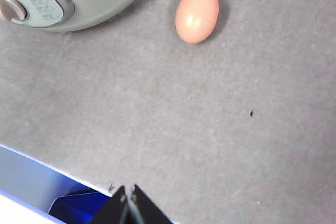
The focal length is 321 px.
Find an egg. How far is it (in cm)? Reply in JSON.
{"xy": [196, 14], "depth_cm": 32.1}
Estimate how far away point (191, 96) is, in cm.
34.3
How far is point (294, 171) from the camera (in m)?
0.298
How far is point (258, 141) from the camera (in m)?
0.313
